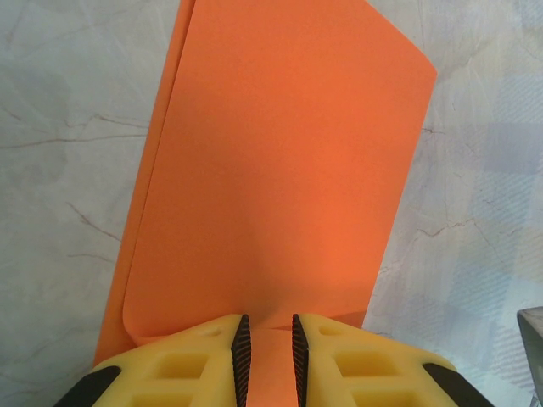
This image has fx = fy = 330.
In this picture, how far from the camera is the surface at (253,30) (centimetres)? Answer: ~8.0 centimetres.
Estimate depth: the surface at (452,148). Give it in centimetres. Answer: ~16.3 centimetres.
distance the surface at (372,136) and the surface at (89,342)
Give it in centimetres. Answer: ~10.4 centimetres.
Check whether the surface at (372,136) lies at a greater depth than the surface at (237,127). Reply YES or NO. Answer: YES.
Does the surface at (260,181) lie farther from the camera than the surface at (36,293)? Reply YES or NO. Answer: YES.
